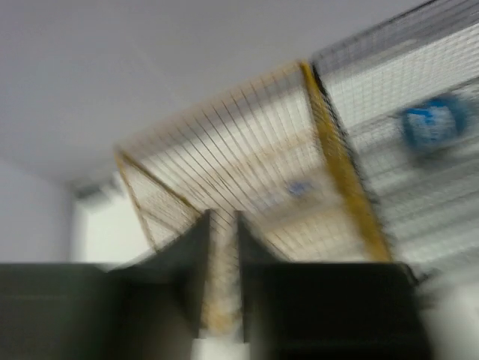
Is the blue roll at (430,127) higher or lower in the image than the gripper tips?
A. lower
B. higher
B
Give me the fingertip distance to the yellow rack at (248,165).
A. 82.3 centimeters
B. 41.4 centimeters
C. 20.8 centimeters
B
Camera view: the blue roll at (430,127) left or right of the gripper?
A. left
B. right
B
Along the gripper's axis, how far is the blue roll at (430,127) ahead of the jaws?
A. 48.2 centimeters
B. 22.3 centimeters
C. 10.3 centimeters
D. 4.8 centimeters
B
